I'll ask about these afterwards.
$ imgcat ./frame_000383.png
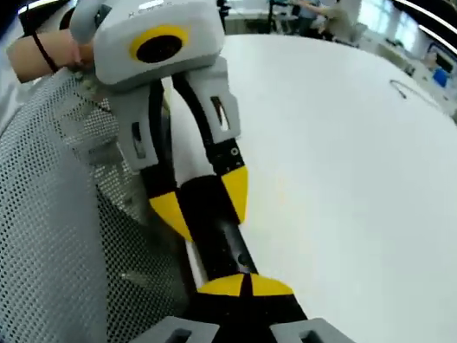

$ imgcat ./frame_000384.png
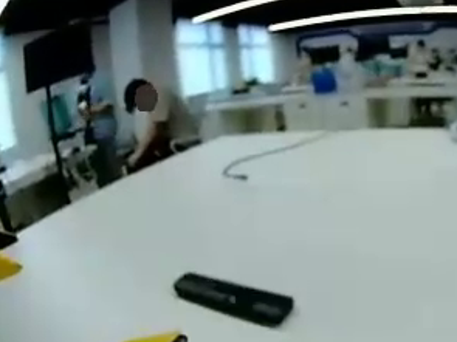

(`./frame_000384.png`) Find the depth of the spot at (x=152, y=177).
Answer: ~37.9 inches.
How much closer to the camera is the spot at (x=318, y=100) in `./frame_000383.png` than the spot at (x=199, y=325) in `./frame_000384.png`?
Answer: 2.0 inches.
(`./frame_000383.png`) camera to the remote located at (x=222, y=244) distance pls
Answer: ~5.0 inches.
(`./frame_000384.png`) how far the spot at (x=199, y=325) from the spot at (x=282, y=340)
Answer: ~3.6 inches.
